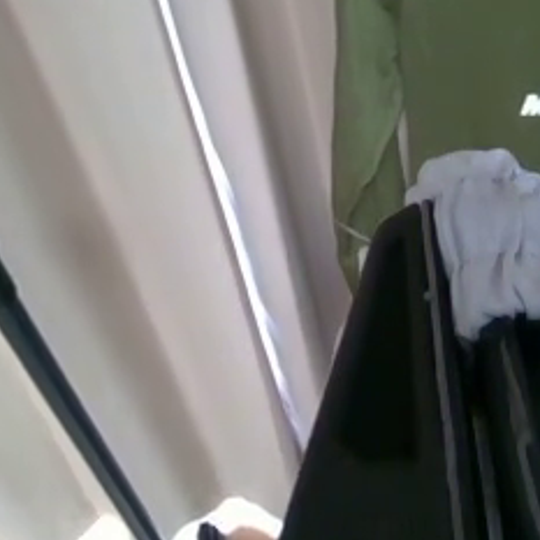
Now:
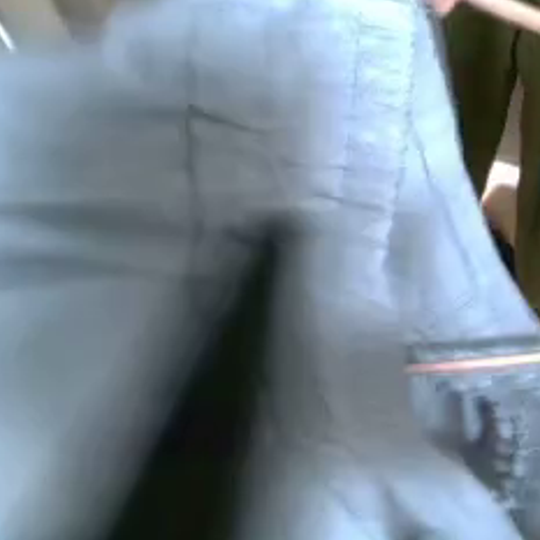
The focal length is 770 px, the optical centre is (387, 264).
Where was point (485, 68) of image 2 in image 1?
out of view
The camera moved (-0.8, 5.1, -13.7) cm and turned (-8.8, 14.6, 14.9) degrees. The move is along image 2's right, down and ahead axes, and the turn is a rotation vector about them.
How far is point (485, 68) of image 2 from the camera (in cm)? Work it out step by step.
In image 1: out of view, so can't triangulate
Depth by eye ≈ 77.1 cm
